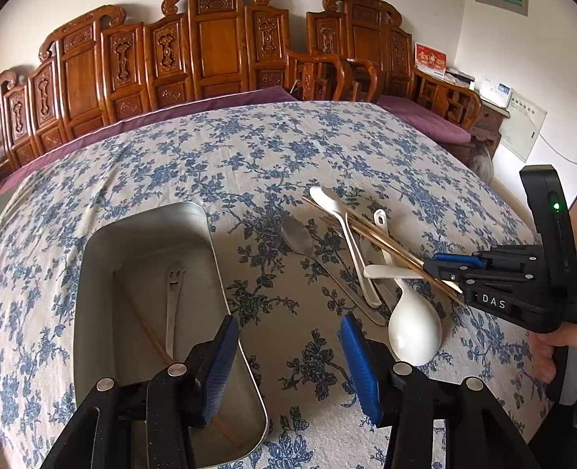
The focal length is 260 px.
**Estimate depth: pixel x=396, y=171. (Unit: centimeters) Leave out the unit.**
38.5

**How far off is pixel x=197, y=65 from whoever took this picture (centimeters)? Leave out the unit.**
94.8

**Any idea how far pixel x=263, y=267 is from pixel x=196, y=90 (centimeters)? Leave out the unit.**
113.7

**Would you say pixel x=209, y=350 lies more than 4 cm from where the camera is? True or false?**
True.

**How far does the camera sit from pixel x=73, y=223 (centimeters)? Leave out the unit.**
27.7

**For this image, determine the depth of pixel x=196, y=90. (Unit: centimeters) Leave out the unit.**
101.6

